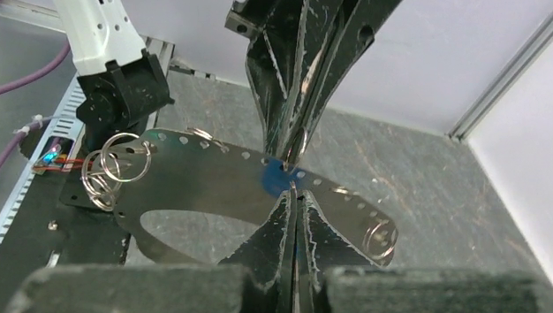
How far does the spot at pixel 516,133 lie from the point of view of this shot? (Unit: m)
0.810 meters.

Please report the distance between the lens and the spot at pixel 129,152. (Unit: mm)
173 millimeters.

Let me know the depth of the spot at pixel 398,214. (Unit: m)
0.639 meters.

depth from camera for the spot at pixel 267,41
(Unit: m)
0.216 meters.

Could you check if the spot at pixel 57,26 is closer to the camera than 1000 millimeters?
Yes.

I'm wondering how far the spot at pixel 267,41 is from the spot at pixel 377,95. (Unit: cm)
70.9 centimeters.

